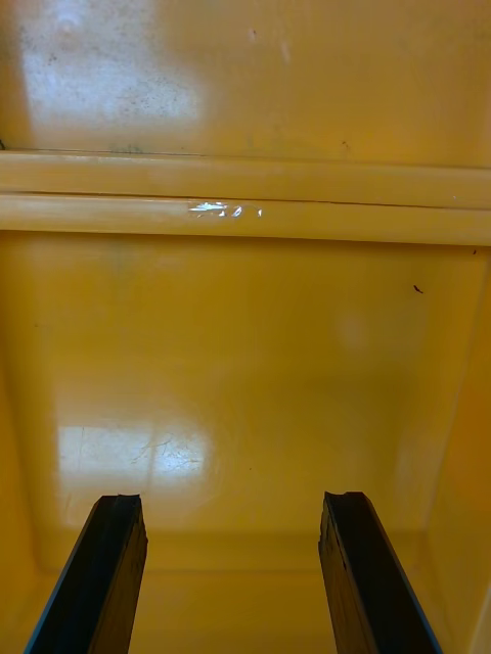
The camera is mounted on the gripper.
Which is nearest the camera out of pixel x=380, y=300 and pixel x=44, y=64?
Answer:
pixel x=44, y=64
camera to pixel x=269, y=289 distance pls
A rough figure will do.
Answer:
0.24 m
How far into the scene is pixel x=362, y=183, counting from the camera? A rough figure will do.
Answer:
0.17 m
